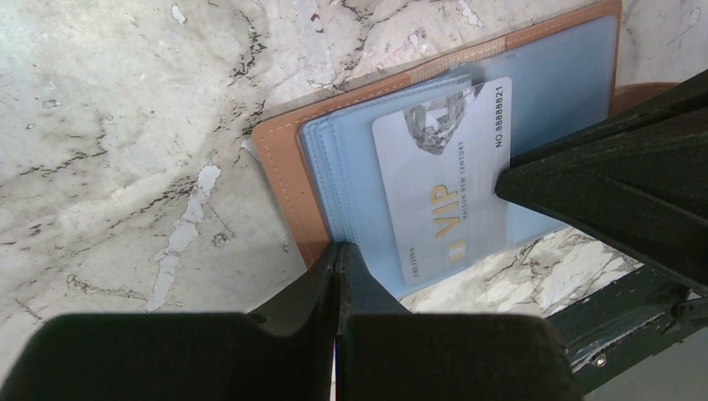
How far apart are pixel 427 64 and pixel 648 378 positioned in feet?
1.283

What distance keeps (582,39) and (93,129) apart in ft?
0.590

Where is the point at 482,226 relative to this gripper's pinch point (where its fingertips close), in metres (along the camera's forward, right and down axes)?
(0.017, 0.064, -0.009)

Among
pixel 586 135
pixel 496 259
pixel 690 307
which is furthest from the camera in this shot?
pixel 690 307

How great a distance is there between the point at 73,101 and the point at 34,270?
0.058 m

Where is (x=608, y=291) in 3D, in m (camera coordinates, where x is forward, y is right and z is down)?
(0.255, 0.178, 0.061)

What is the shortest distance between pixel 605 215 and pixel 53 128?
184 millimetres

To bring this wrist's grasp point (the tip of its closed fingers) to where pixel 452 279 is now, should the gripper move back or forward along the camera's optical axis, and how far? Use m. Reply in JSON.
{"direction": "forward", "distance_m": 0.041}

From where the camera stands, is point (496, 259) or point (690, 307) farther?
point (690, 307)

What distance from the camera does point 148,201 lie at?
0.395 feet

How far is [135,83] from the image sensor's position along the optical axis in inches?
4.14

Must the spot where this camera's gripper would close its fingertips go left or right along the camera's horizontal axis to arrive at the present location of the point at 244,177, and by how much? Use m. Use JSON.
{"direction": "left", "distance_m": 0.033}

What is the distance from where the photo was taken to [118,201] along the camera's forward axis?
0.117 meters

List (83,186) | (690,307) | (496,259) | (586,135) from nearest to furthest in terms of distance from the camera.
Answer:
(83,186)
(586,135)
(496,259)
(690,307)

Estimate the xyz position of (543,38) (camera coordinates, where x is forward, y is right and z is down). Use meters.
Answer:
(0.142, 0.073, -0.066)

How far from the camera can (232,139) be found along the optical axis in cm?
12.1

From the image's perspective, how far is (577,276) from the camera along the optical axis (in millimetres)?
232

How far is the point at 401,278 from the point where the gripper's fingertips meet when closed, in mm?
35

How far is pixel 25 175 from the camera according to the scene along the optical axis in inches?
4.15

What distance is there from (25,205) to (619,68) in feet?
0.791

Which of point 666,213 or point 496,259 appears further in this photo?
point 496,259

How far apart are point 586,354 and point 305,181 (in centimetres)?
27.6

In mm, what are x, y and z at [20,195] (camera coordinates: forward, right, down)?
(107, -101, -3)

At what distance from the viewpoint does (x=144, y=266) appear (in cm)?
12.9

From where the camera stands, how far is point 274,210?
5.43 inches

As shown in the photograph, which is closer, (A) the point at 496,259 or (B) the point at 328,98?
(B) the point at 328,98

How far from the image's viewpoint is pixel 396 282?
0.547 feet
